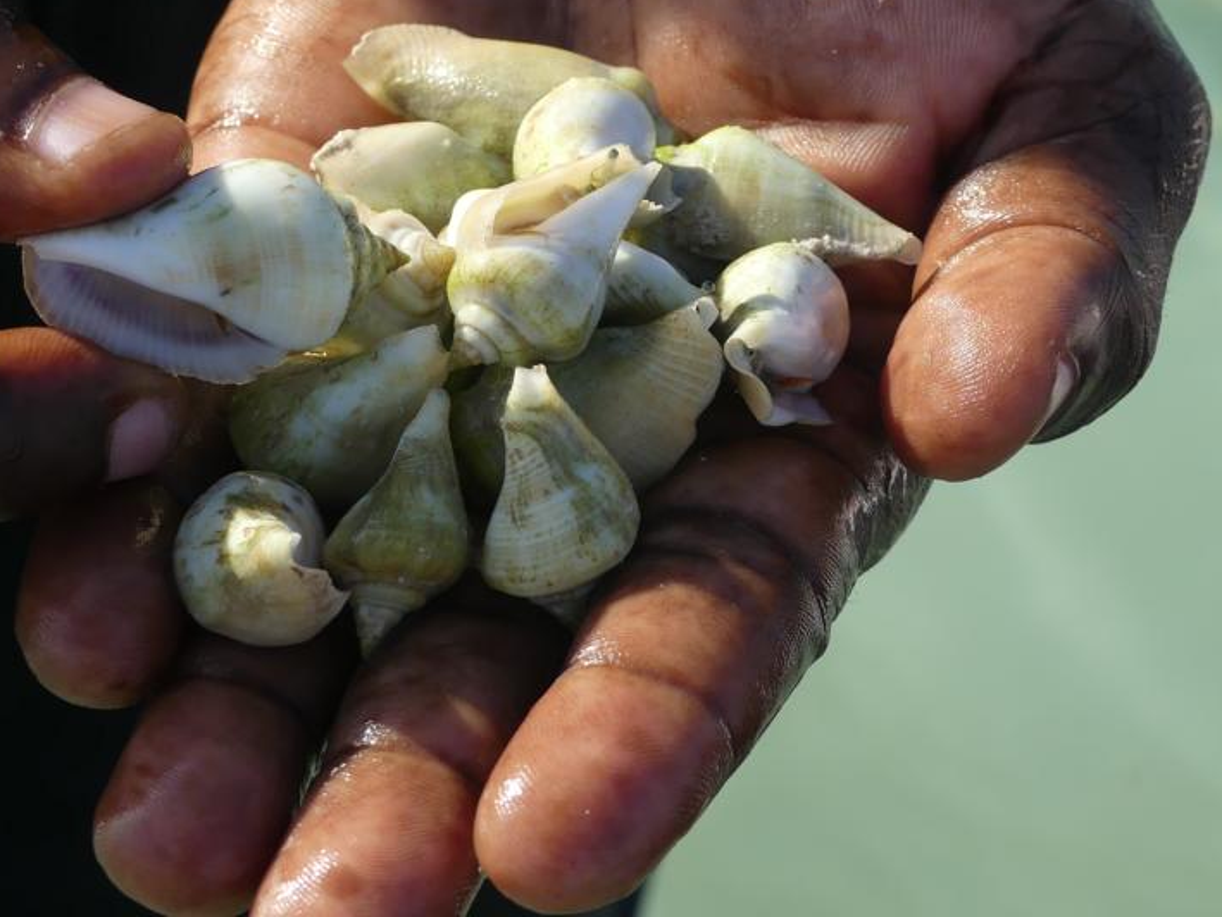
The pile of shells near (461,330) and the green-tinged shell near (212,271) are 0.033 m apart.
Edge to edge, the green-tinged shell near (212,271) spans 0.021 m.
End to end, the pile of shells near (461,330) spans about 0.091 m.
